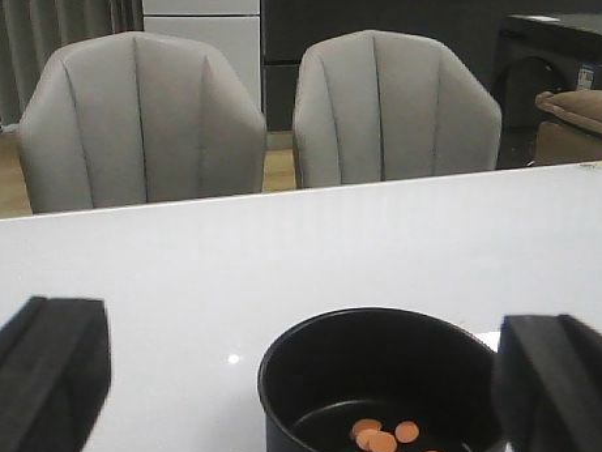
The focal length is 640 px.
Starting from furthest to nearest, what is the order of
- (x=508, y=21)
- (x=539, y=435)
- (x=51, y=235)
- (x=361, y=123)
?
(x=508, y=21) → (x=361, y=123) → (x=51, y=235) → (x=539, y=435)

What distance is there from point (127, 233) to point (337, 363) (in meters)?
0.419

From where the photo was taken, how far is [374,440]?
47.5 centimetres

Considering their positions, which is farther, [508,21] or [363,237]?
[508,21]

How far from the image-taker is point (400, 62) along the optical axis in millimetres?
1446

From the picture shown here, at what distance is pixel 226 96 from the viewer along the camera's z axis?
51.98 inches

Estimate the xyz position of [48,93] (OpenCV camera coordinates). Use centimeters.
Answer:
(-48.7, -25.7, 123.7)

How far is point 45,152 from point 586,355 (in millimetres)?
1246

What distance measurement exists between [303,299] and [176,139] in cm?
77.4

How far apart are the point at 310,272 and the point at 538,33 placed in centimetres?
186.5

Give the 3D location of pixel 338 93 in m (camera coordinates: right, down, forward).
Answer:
(0.084, -0.293, 1.401)

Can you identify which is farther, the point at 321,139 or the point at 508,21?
the point at 508,21

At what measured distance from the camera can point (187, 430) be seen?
1.655 ft

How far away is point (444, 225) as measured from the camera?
858 millimetres

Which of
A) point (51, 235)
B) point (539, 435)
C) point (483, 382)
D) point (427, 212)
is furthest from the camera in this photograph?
point (427, 212)

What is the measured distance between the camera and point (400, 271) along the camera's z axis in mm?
744

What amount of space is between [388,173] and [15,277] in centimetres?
94.4

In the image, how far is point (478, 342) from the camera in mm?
454

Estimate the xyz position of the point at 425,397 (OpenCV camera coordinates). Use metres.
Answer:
(0.096, 0.133, 0.504)

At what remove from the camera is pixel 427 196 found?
947 mm

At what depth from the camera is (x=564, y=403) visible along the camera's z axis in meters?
0.087

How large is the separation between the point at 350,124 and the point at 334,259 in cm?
71.1
